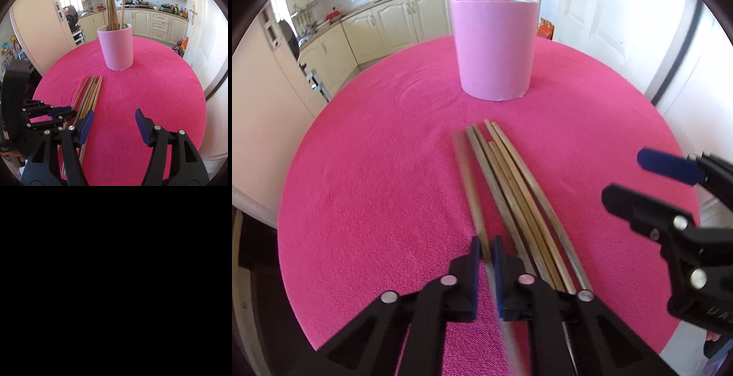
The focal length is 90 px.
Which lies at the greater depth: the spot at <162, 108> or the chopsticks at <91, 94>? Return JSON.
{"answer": "chopsticks at <91, 94>"}
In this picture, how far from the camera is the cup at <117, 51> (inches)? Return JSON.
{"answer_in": 7.4}
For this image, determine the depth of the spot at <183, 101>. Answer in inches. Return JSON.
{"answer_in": 6.0}
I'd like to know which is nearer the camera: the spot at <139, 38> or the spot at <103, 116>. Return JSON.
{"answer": "spot at <103, 116>"}
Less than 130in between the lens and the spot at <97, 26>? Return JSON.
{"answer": true}
